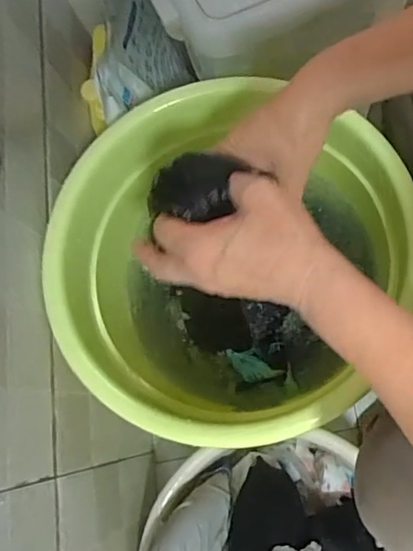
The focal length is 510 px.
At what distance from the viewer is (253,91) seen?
53.5 cm

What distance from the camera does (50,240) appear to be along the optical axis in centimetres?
52.7

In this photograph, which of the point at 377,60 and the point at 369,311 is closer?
the point at 369,311

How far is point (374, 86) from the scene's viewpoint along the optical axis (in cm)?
35.3

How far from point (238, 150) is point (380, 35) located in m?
0.133

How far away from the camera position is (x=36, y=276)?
0.527 m

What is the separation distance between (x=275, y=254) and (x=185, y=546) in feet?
1.355

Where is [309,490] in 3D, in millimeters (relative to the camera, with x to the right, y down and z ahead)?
(134, 270, 641)

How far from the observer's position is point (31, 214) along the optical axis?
0.533 metres

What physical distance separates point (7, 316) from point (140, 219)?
8.38 inches

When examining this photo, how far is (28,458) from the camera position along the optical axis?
46.6cm

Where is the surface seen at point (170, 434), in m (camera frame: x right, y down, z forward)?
(-0.026, 0.136, 0.459)

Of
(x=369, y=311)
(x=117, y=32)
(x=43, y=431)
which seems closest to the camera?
(x=369, y=311)

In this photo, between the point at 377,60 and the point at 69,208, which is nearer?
the point at 377,60

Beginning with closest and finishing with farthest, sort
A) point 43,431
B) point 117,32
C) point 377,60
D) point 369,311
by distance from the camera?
point 369,311 < point 377,60 < point 43,431 < point 117,32

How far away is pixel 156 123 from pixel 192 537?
44.7 centimetres

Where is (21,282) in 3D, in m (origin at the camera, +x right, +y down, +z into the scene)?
(-0.161, 0.006, 0.509)

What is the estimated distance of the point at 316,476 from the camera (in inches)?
25.12

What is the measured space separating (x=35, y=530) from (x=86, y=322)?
0.175m

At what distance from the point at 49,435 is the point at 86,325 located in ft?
0.331

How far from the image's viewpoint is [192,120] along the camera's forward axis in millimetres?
565

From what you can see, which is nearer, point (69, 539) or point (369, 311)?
point (369, 311)

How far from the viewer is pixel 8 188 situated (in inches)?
20.18
